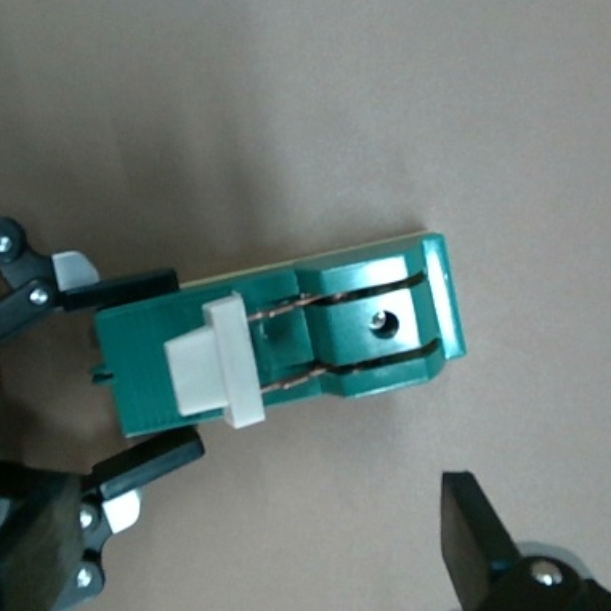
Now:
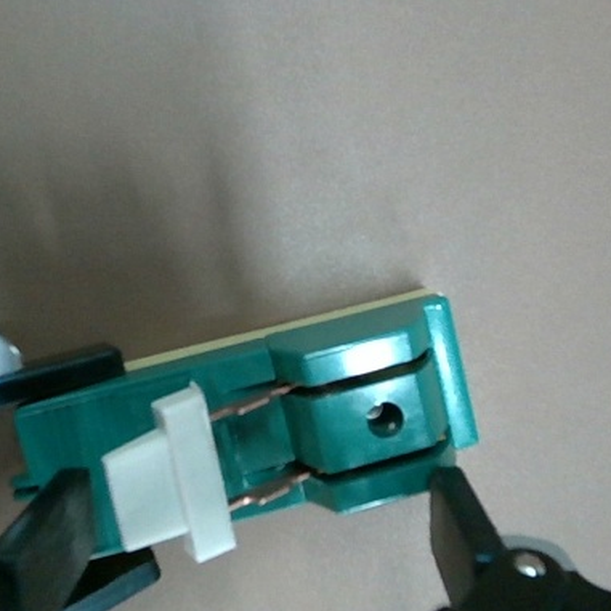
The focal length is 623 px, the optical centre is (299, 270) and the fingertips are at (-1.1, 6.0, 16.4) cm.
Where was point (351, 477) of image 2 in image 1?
[357, 369]
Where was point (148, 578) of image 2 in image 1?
[195, 452]
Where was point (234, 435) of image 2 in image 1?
[266, 335]
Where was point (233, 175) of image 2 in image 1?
[268, 132]
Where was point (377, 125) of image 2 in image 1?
[390, 91]
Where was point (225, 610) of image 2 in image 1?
[255, 490]
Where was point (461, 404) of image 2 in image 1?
[452, 324]
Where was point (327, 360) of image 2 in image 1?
[340, 275]
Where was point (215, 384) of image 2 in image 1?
[251, 296]
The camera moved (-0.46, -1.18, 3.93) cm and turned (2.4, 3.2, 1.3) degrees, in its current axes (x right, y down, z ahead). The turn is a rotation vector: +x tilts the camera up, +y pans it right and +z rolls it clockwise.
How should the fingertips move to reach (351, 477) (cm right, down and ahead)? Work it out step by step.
Match in image 1: (357, 369)
Lens distortion: small
Without the rotation = (357, 369) rotated by (-2.4, -3.2, -1.3) degrees = (325, 395)
Parallax in y = 395 - 477 = -82 px
Pixels from centre = 395 - 270 = 125 px
Depth = (focal length * move down - pixels from centre * move ahead) / parallax = (623 * (-1.18) - 125 * 3.93) / (-82) = (-735.14 - 491.25) / (-82) = -1226.39 / (-82) = 15.0 cm
Right of the camera = (x - centre x) * depth / focal length = (351 - 299) * 15.0 / 623 = 1.3 cm
Down from the camera = (y - centre y) * depth / focal length = (477 - 270) * 15.0 / 623 = 5.0 cm
Offset = (right, down, depth) - fingertips = (1.3, 5.0, 15.0) - (-1.1, 6.0, 16.4) = (2.4, -1.0, -1.4) cm
Would the fingertips close on that exact spot? maybe
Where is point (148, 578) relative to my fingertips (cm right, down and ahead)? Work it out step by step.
Match in image 1: (195, 452)
Lens distortion: small
Without the rotation = (195, 452) rotated by (-2.4, -3.2, -1.3) degrees = (162, 486)
Parallax in y = 486 - 578 = -92 px
Pixels from centre = 486 - 270 = 216 px
Depth = (focal length * move down - pixels from centre * move ahead) / parallax = (623 * (-1.18) - 216 * 3.93) / (-92) = (-735.14 - 848.88) / (-92) = -1584.02 / (-92) = 17.2 cm
Right of the camera = (x - centre x) * depth / focal length = (148 - 299) * 17.2 / 623 = -4.2 cm
Down from the camera = (y - centre y) * depth / focal length = (578 - 270) * 17.2 / 623 = 8.5 cm
Offset = (right, down, depth) - fingertips = (-4.2, 8.5, 17.2) - (-1.1, 6.0, 16.4) = (-3.1, 2.5, 0.8) cm
Would the fingertips close on that exact spot? no
